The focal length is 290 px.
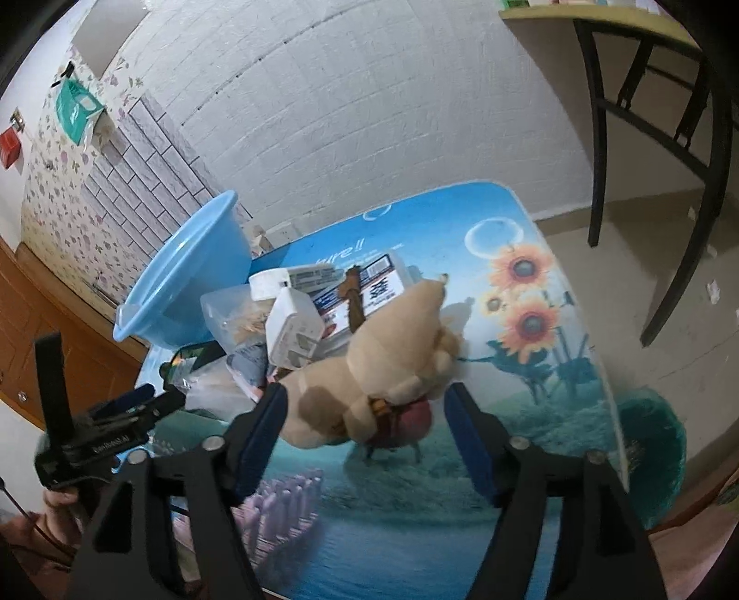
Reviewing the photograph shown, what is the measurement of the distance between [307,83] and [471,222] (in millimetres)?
579

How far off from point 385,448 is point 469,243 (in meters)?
0.159

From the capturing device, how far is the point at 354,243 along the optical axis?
0.275 meters

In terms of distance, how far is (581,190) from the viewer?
0.634m

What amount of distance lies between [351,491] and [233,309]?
0.572 feet

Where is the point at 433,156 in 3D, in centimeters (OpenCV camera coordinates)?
(17.5, -39.9, 64.3)

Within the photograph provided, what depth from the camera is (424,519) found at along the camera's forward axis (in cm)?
10.7

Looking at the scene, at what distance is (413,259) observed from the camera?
0.222m

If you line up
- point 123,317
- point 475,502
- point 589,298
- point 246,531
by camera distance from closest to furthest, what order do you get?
1. point 475,502
2. point 246,531
3. point 123,317
4. point 589,298

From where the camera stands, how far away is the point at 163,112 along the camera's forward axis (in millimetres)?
489

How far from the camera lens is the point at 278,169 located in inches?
27.02

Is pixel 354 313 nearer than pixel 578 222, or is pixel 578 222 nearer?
pixel 354 313

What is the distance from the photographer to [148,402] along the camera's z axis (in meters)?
0.166

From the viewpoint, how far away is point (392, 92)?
51.1cm

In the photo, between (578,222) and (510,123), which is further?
(578,222)

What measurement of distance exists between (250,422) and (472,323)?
135 millimetres

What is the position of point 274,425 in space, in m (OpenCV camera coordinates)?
(-0.032, 0.040, 0.090)
